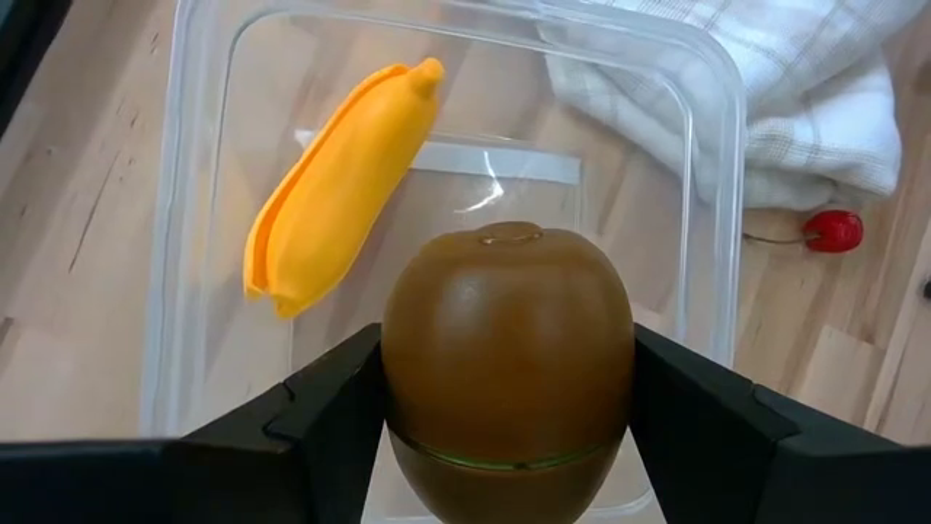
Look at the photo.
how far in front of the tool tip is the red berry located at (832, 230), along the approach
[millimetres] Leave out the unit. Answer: 124
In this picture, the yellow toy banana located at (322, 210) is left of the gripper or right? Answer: left
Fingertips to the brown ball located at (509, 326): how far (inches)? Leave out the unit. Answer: 1.3
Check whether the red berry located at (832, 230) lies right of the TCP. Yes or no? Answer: yes
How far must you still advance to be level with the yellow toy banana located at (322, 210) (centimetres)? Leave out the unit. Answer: 5.6
